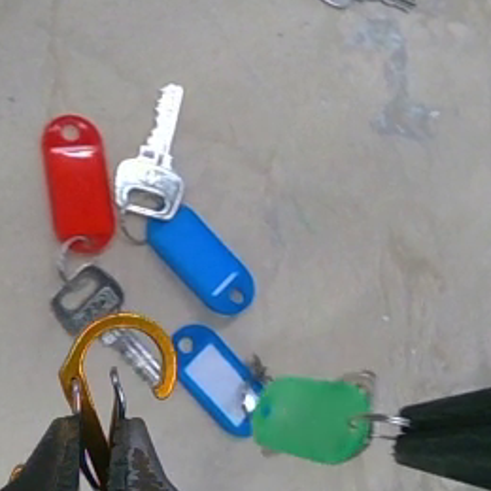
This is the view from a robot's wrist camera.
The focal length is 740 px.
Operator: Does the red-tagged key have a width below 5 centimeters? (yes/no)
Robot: Yes.
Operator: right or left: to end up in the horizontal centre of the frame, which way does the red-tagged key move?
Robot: Right.
